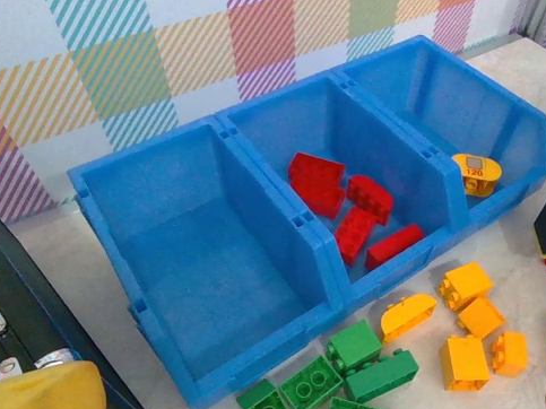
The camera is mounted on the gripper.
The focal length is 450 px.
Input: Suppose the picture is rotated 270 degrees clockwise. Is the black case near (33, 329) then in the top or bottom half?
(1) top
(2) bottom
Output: 2
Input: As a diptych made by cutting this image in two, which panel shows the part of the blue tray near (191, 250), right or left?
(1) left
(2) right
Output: 1
